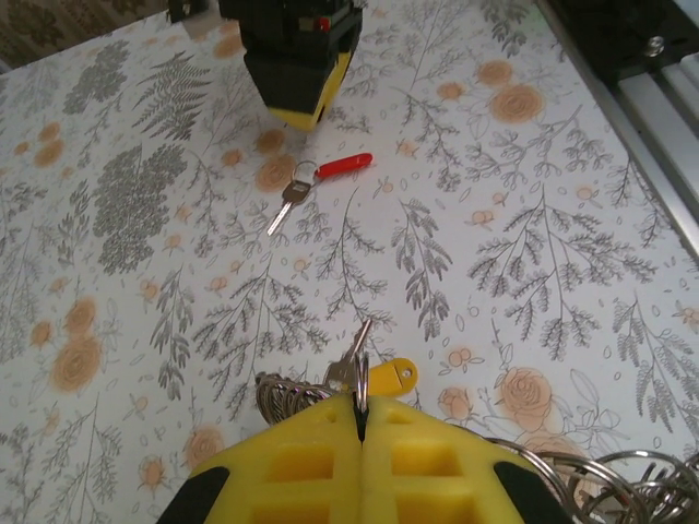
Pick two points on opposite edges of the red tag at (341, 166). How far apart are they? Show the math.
True size ~ 4.8 cm
Edge pixels: (314, 174), (372, 158)
Size in pixels = sqrt((372 - 314)**2 + (174 - 158)**2) = 60 px
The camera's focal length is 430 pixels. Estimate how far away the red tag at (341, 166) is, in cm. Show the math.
Depth = focal length * true size / size in pixels = 430 * 4.8 / 60 = 34.4 cm
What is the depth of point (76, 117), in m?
0.501
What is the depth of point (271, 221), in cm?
34.4
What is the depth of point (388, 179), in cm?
33.1
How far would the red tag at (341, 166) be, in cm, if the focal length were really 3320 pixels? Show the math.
Depth = focal length * true size / size in pixels = 3320 * 4.8 / 60 = 265.6 cm
